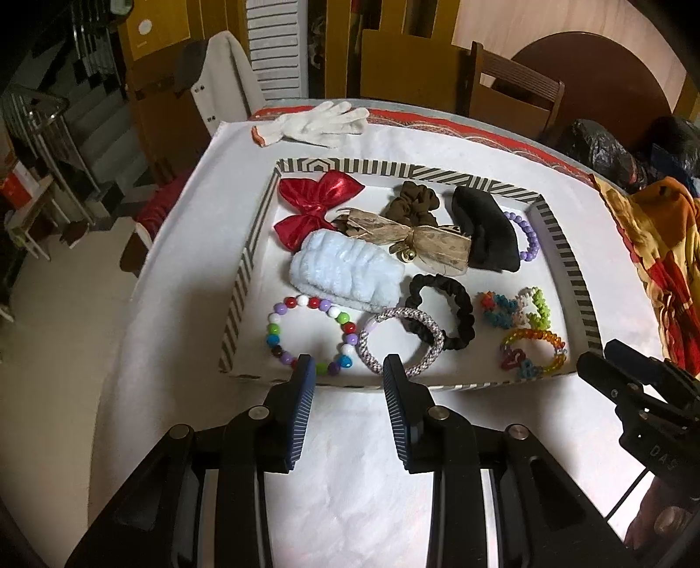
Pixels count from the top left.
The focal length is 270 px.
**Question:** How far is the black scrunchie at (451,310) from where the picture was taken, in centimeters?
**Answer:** Depth: 22 cm.

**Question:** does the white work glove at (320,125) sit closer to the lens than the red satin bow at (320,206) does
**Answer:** no

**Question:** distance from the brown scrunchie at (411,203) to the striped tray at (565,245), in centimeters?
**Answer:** Around 19 cm.

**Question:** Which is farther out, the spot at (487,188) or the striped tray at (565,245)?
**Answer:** The spot at (487,188) is farther.

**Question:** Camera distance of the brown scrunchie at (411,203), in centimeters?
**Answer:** 25 cm or so.

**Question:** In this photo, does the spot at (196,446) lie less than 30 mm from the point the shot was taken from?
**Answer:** no

